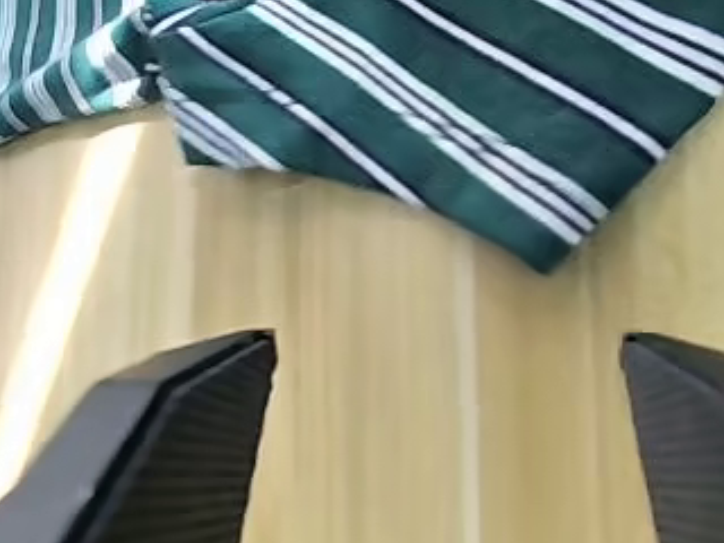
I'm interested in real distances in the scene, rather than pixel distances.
Prompt: How far off is point (605, 345) from point (618, 179)?
Response: 3.5 centimetres.

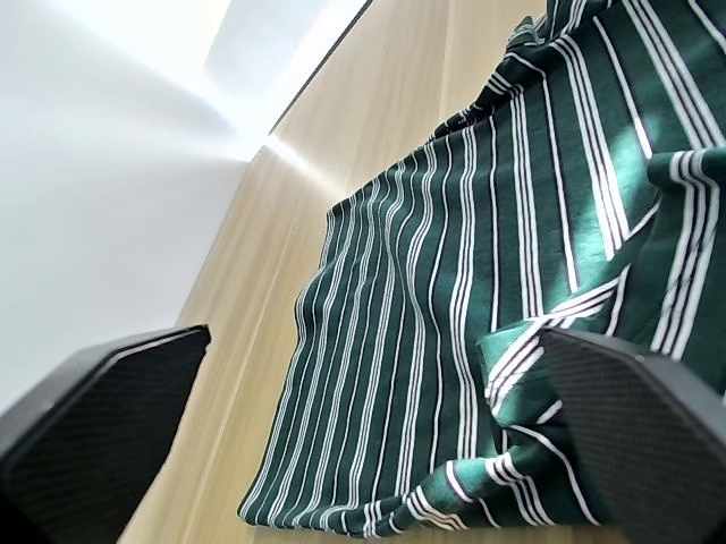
Prompt: How far off is point (438, 410) from point (559, 370)?
Response: 9.6 centimetres.

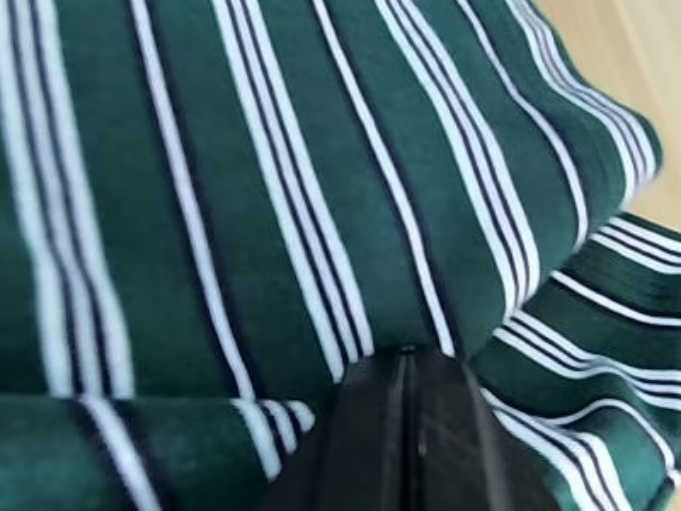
Prompt: How far off is point (288, 351) from point (462, 486)?
Response: 4.4 centimetres.

